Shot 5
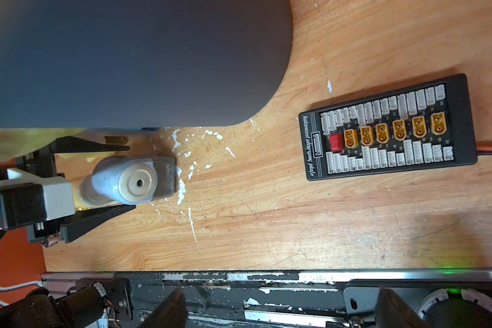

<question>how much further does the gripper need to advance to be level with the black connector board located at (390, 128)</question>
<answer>0.146 metres</answer>
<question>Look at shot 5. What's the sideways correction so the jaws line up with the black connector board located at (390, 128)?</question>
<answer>Right: 0.095 metres</answer>
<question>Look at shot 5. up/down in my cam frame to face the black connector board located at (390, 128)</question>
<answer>Up</answer>
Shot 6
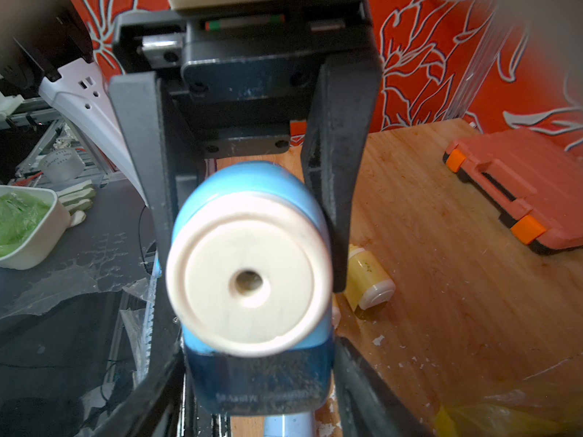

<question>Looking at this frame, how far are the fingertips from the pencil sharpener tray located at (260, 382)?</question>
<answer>0.014 metres</answer>
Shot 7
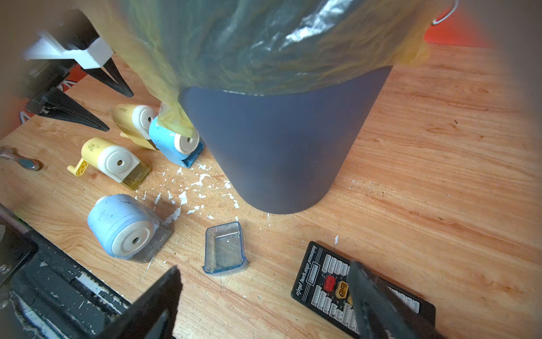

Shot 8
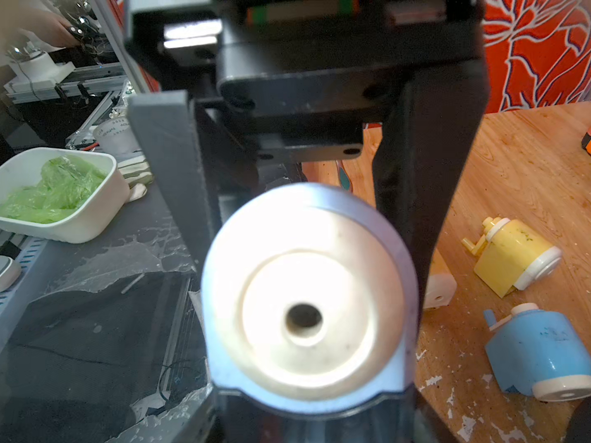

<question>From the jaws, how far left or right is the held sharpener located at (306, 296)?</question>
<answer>Left: 0.002 metres</answer>
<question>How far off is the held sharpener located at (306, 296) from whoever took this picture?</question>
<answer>0.060 metres</answer>
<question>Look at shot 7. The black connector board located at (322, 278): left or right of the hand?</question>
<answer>Right</answer>
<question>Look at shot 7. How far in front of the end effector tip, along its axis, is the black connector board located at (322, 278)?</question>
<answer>0.088 metres</answer>
